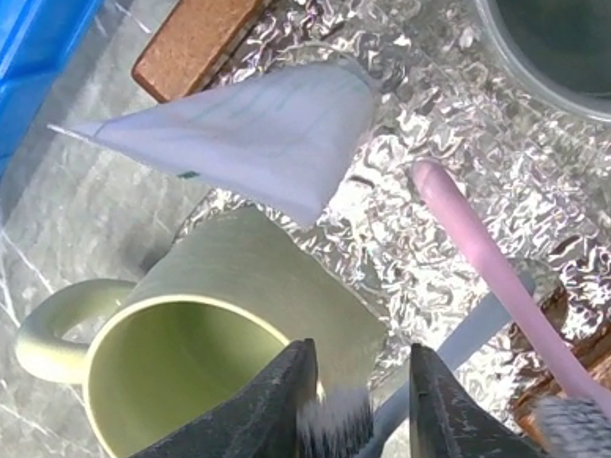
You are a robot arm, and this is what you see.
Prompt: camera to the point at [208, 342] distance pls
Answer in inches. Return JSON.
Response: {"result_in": 12.8}

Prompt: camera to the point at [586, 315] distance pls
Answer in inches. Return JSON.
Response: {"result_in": 8.6}

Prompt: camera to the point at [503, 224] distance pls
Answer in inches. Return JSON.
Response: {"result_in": 8.6}

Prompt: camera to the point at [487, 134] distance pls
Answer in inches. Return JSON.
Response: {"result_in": 8.3}

